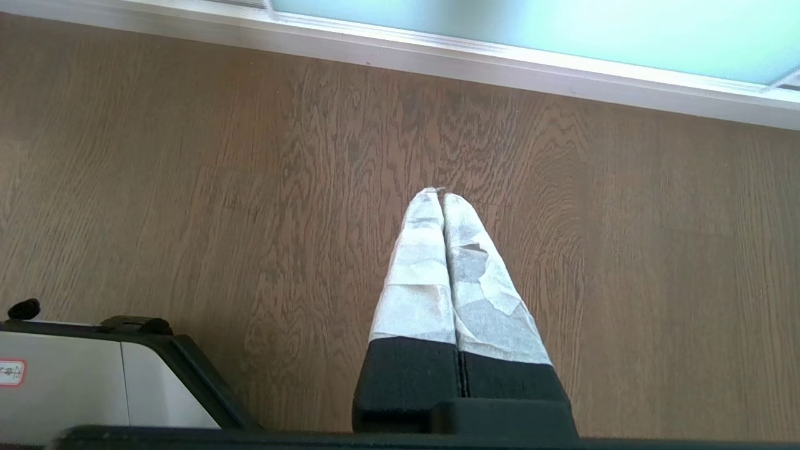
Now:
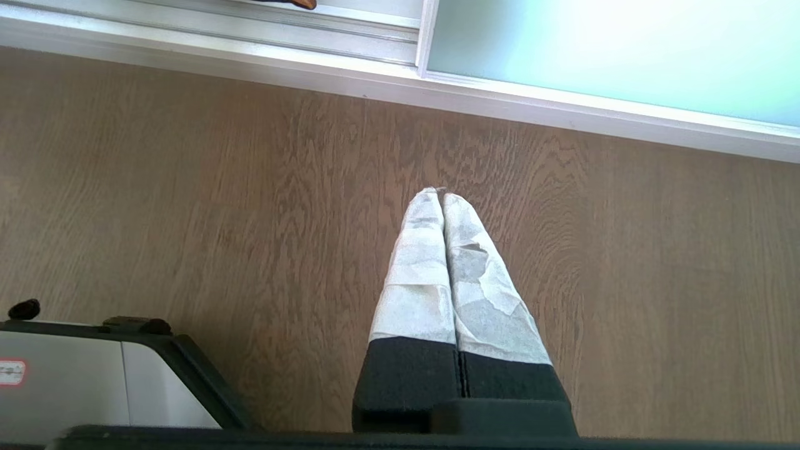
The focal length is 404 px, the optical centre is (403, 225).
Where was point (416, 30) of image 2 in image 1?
out of view
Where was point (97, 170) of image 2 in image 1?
[105, 134]
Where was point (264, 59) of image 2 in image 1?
[269, 24]
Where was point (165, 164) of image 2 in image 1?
[171, 129]
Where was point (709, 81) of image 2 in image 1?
[708, 41]
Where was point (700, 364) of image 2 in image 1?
[699, 325]
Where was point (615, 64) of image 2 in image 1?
[615, 23]
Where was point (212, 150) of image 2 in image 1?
[218, 115]
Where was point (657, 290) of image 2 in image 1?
[657, 253]
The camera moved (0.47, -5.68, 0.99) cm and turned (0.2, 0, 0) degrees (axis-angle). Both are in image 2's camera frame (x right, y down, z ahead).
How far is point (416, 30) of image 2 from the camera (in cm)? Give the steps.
Same point in image 1: out of view, so can't triangulate
Estimated depth: about 63.6 cm
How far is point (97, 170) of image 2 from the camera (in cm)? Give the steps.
Same point in image 1: (105, 134)
Lens distortion: small
Without the rotation = (105, 134) rotated by (-0.2, 0, 0) degrees = (105, 135)
Shift in y = 135 - 170 = -35 px
Pixels from centre = 135 - 225 = -90 px
Depth = (focal length * move down - pixels from centre * move ahead) / shift = (404 * (-5.68) - (-90) * 0.99) / (-35) = (-2294.72 - (-89.1)) / (-35) = -2205.62 / (-35) = 63.0 cm
